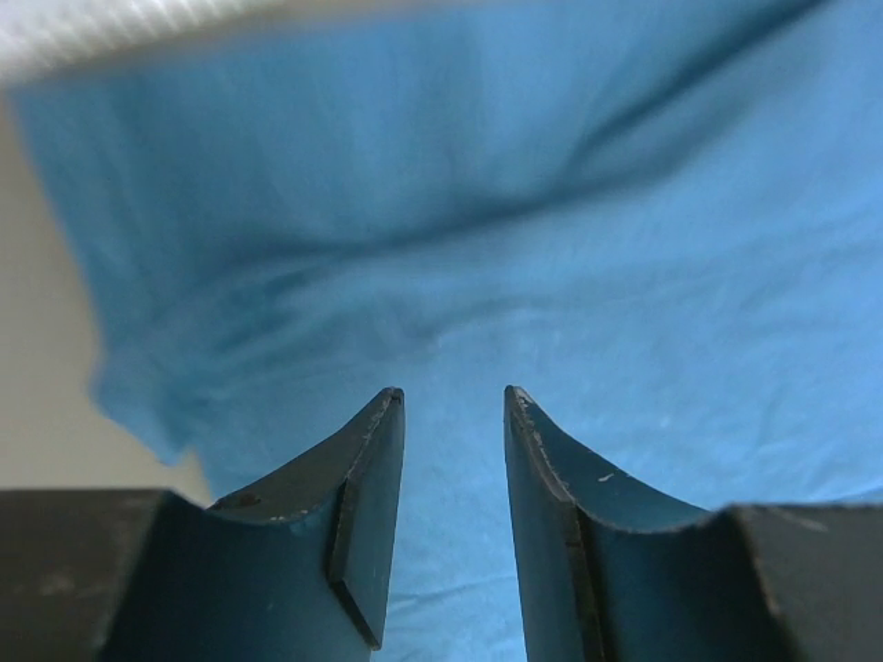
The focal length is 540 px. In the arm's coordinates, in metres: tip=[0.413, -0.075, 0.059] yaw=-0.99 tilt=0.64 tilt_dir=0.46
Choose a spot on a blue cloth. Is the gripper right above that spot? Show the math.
Blue cloth: pixel (609, 207)
Spot straight below the gripper: (442, 358)
Gap right in the image ≈ 0.056 m
Gap up in the image ≈ 0.052 m
Image right, in the arm's axes = (cos(yaw), sin(yaw)) = (cos(-0.99), sin(-0.99)) = (0.549, -0.836)
Image up, in the arm's axes = (-sin(yaw), cos(yaw)) = (0.836, 0.549)
Move = gap right × image right + gap up × image up = 0.056 × (0.549, -0.836) + 0.052 × (0.836, 0.549) = (0.074, -0.018) m
Goal = tip + move = (0.413, -0.075) + (0.074, -0.018) = (0.487, -0.093) m
Distance to move = √(0.074² + (-0.018)²) = 0.076 m
Lined up (within 0.02 m)? 0.076 ≥ 0.02, so no
